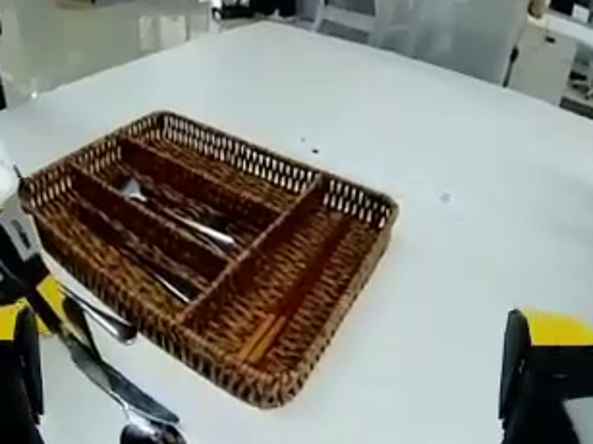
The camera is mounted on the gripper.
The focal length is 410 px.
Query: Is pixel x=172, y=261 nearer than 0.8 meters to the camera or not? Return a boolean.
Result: true
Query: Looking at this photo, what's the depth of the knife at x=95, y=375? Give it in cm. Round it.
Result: About 29 centimeters from the camera.
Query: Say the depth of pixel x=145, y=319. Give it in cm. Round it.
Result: 31 centimeters from the camera.
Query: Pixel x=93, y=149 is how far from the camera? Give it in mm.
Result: Somewhere near 456 millimeters.
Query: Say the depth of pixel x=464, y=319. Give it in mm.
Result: 391 millimeters, roughly.
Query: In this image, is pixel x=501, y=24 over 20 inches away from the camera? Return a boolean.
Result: true
